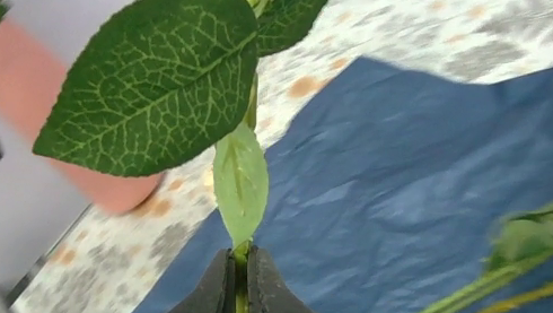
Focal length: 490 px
1. How far away from the viewer does the big leaf at (158,79) sit? No need to be exact.
10 cm
2. Find the distance between the spot at pixel (305,250) and the camera. No need to be exact.
46 cm
